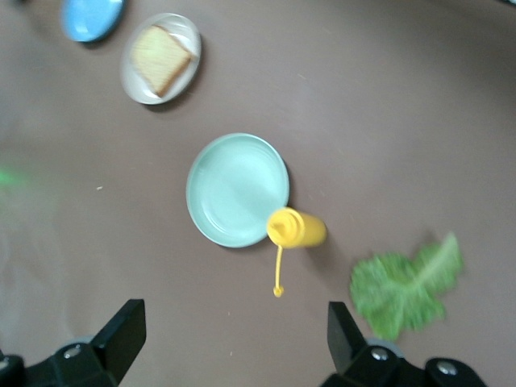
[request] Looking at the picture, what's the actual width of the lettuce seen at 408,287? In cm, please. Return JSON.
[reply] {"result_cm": 14.0}
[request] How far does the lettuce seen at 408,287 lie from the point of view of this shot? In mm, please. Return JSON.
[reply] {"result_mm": 422}
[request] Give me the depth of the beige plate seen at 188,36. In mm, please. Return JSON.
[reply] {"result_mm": 648}
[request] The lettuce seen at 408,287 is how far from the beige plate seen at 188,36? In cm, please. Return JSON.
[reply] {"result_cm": 61.9}
